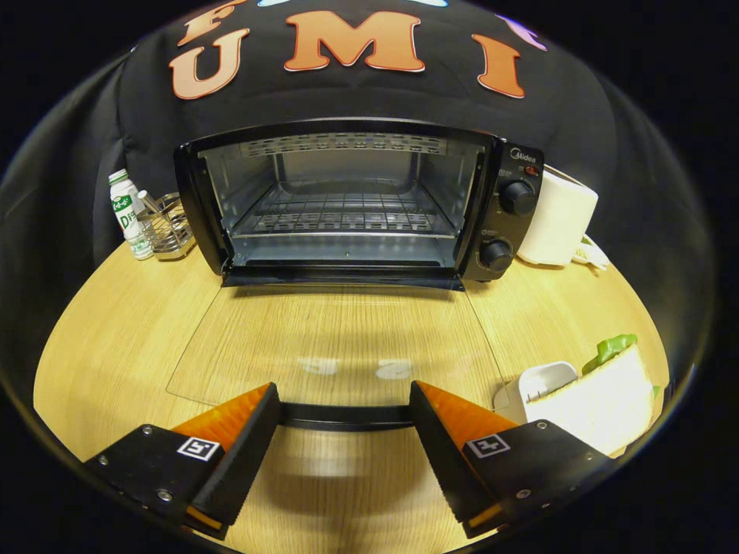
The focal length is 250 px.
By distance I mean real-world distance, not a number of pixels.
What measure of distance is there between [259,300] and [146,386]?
0.165 m

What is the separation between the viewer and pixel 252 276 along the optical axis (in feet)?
0.781

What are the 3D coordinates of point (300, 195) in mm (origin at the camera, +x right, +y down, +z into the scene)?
(-104, -148, 365)

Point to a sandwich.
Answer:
(604, 405)

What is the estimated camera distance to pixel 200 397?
0.150 metres

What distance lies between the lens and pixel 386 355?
210 millimetres

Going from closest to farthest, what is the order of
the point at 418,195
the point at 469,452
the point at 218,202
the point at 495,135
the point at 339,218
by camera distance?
the point at 469,452
the point at 495,135
the point at 218,202
the point at 339,218
the point at 418,195

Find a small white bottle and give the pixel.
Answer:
(128, 215)

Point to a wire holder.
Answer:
(169,225)

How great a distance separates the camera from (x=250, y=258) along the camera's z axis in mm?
255

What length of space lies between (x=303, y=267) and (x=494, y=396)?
22.9cm

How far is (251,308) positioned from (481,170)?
10.70 inches

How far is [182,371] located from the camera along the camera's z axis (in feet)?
0.546

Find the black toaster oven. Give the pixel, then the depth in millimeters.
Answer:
[350,204], 355 millimeters

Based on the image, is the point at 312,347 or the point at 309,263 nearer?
the point at 312,347

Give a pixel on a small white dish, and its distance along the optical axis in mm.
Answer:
(543, 382), 157 mm

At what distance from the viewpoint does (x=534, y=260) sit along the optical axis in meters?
0.330

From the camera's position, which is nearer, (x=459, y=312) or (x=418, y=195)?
(x=459, y=312)

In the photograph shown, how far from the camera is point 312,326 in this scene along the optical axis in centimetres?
23.0

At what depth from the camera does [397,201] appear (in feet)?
1.206

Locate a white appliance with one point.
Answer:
(562, 219)

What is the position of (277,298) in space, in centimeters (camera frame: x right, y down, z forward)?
(-9.8, 2.7, 25.6)

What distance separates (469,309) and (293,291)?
19.7cm
